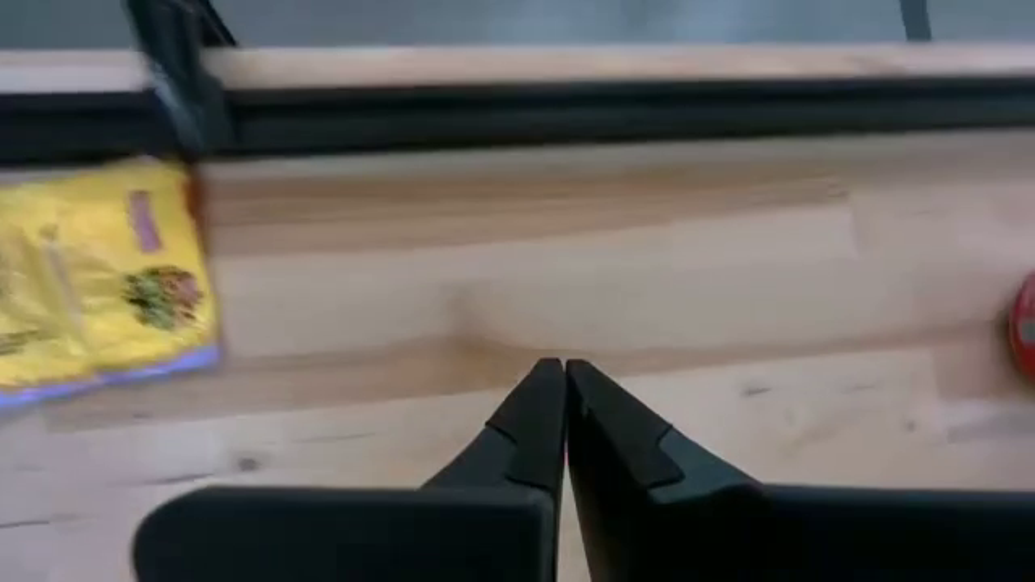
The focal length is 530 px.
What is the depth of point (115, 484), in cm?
17.9
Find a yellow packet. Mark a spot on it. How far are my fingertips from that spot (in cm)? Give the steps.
Where the fingertips would meet: at (569, 387), depth ~ 11.0 cm
Yellow packet: at (97, 270), depth ~ 18.0 cm
Ahead = object depth - fingertip depth = 18.0 - 11.0 = 7.0 cm
Right of the fingertips ~ -15.7 cm
Down from the fingertips ~ -2.8 cm
Straight-line distance = sqrt(ahead**2 + right**2 + down**2) = sqrt(7.0**2 + (-15.7)**2 + (-2.8)**2) = 17.4 cm
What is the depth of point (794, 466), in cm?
21.2
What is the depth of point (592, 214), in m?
0.213
